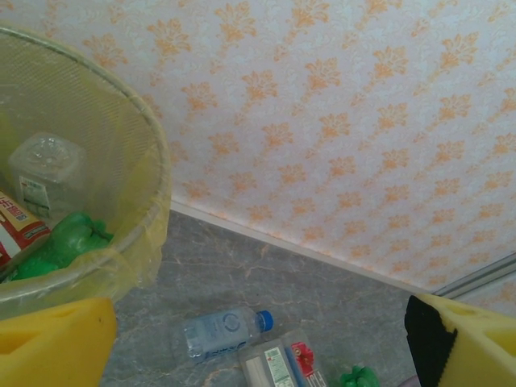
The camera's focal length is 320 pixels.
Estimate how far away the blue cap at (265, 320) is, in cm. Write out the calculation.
Real span ≈ 3.2 cm
Edge pixels: (263, 310), (268, 330)
Apparent span = √((268 - 263)² + (330 - 310)²) = 21 px
Distance = focal length · real span / apparent span = 320 · 3.2 / 21 = 48.8 cm
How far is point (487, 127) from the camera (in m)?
0.53
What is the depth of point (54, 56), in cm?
30.6
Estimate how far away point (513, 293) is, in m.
0.77
